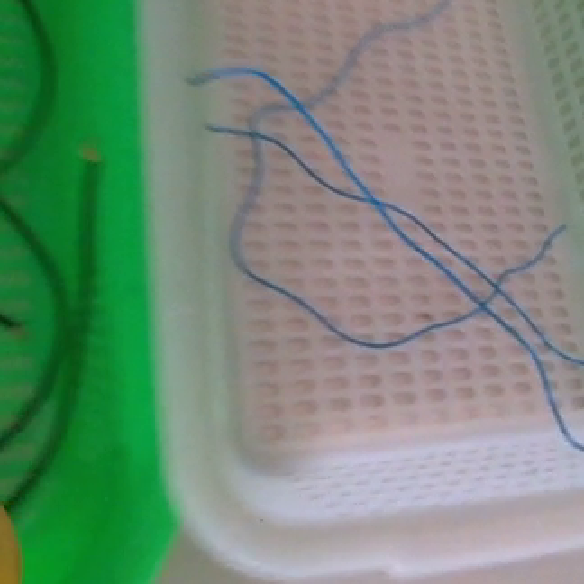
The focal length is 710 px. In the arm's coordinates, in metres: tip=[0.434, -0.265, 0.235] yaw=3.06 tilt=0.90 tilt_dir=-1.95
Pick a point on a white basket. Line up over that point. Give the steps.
White basket: pixel (575, 94)
Going straight down, the gripper lands at: (227, 553)
Error right in the picture ≈ 0.187 m
Error up in the picture ≈ 0.238 m
Picture right, in the arm's axes = (cos(yaw), sin(yaw)) = (cos(3.06), sin(3.06)) = (-0.997, 0.082)
Picture up, in the arm's axes = (-sin(yaw), cos(yaw)) = (-0.082, -0.997)
Move = error right × picture right + error up × picture up = 0.187 × (-0.997, 0.082) + 0.238 × (-0.082, -0.997) = (-0.206, -0.222) m
New position = tip + move = (0.434, -0.265) + (-0.206, -0.222) = (0.228, -0.487) m
Length of the move = √((-0.206)² + (-0.222)²) = 0.303 m
Lined up before the move (within 0.02 m)? 0.303 ≥ 0.02, so no
